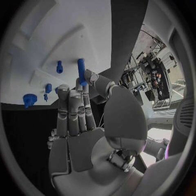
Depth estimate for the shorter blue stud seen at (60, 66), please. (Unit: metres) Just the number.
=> 0.09
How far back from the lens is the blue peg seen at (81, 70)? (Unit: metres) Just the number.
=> 0.11
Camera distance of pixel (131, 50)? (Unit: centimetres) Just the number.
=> 15
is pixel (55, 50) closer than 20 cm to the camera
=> Yes
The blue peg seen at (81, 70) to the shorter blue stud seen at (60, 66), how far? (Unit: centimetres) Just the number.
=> 4
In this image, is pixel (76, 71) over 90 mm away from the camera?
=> Yes
